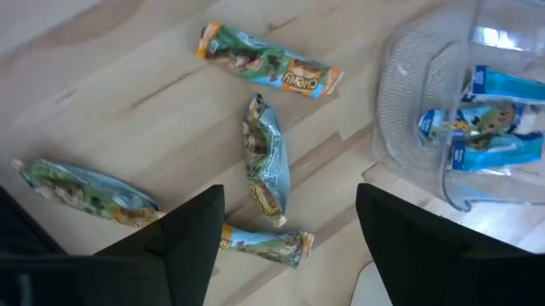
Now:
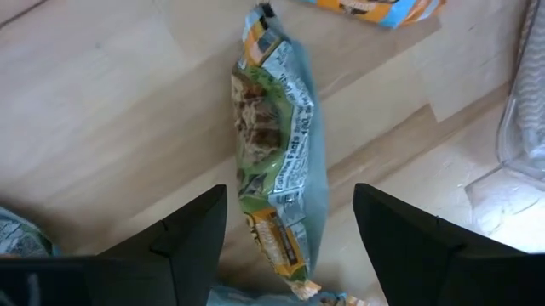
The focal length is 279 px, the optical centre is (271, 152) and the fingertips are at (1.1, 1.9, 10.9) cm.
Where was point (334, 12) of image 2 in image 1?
[288, 91]
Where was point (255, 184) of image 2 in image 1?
[255, 171]
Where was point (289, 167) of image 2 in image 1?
[270, 163]
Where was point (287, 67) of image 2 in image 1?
[269, 119]
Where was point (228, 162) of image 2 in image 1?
[241, 162]
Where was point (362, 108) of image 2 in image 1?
[304, 134]
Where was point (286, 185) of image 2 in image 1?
[269, 173]
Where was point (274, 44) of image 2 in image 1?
[263, 110]
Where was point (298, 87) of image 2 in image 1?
[273, 127]
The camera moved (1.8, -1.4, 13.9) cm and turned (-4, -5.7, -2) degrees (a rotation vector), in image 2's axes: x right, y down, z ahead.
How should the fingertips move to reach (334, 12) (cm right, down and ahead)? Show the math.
Same point in image 1: (288, 91)
Lens distortion: small
Without the rotation = (288, 91) rotated by (4, 5.7, 2) degrees = (319, 71)
Shift in y = 71 - 12 = 59 px
Pixels from centre = 71 - 152 = -81 px
Depth = (focal length × move down - pixels from centre × move ahead) / shift = (279 × (-1.4) - (-81) × 13.9) / 59 = (-390.6 - (-1125.9)) / 59 = 735.3 / 59 = 12.5 cm
Right of the camera = (x - centre x) × depth / focal length = (334 - 271) × 12.5 / 279 = 2.8 cm
Down from the camera = (y - centre y) × depth / focal length = (12 - 152) × 12.5 / 279 = -6.3 cm
From the fingertips = (right, down, depth) - fingertips = (2.8, -6.3, 12.5) - (1.1, 1.9, 10.9) = (1.7, -8.2, 1.6) cm
Would closing now pinch that exact spot? no
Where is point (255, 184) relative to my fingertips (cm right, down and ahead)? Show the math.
Same point in image 1: (255, 171)
Lens distortion: small
Without the rotation = (255, 171) rotated by (4, 5.7, 2) degrees = (282, 151)
Shift in y = 151 - 184 = -33 px
Pixels from centre = 151 - 152 = -1 px
Depth = (focal length × move down - pixels from centre × move ahead) / shift = (279 × (-1.4) - (-1) × 13.9) / (-33) = (-390.6 - (-13.9)) / (-33) = -376.7 / (-33) = 11.4 cm
Right of the camera = (x - centre x) × depth / focal length = (255 - 271) × 11.4 / 279 = -0.7 cm
Down from the camera = (y - centre y) × depth / focal length = (184 - 152) × 11.4 / 279 = 1.3 cm
From the fingertips = (right, down, depth) - fingertips = (-0.7, 1.3, 11.4) - (1.1, 1.9, 10.9) = (-1.8, -0.6, 0.5) cm
Would closing now pinch that exact spot? maybe
